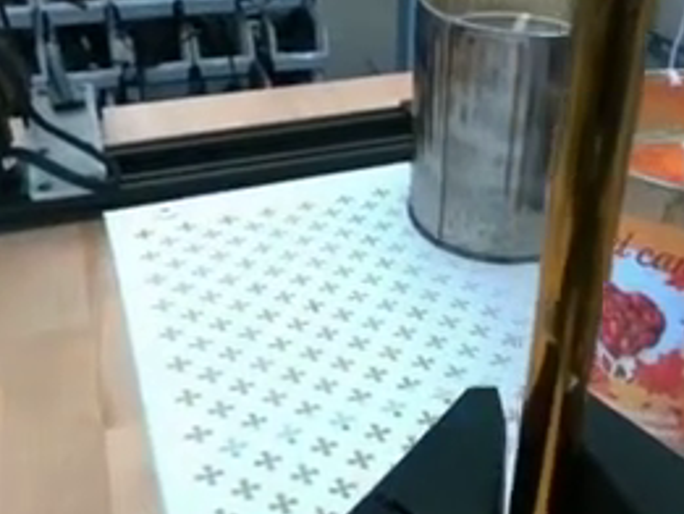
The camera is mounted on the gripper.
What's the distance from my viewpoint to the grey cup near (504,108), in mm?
approx. 277 mm

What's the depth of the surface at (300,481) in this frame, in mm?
approx. 229 mm

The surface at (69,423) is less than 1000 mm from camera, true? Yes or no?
yes

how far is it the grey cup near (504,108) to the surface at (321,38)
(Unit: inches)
approx. 80.0 in

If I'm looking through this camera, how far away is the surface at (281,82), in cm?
approx. 224.8 cm

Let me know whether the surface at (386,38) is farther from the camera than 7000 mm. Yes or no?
no

